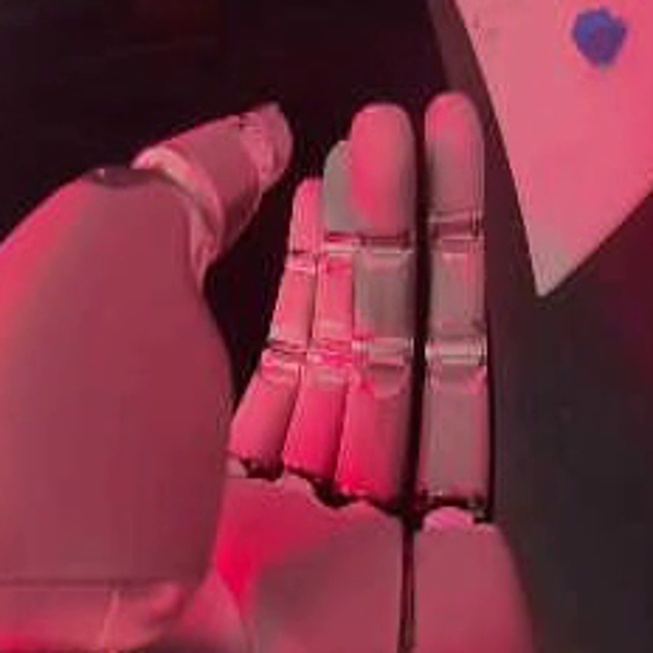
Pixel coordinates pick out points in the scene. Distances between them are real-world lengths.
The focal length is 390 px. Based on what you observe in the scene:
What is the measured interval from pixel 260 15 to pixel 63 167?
0.59 meters

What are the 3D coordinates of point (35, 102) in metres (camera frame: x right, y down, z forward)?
(-0.777, -0.490, 0.770)

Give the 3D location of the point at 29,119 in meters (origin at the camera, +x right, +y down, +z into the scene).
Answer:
(-0.779, -0.442, 0.758)

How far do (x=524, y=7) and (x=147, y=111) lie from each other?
32.48 inches

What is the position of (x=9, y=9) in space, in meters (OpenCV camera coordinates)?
(-1.070, -0.904, 0.844)

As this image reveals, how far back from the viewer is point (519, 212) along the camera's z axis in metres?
0.28

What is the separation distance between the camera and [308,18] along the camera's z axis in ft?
2.77

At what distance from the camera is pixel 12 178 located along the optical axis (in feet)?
2.36

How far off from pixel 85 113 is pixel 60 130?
0.257 ft

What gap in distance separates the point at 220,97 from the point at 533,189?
2.444 feet

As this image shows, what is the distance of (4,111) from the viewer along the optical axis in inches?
29.85

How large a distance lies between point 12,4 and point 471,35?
151.4 centimetres

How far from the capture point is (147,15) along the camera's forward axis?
32.94 inches

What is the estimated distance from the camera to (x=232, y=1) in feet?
2.79

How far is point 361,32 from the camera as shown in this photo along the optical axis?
0.84 m

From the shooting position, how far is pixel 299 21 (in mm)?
841

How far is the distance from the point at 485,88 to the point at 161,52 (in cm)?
84.7

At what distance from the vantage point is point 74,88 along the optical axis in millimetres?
783
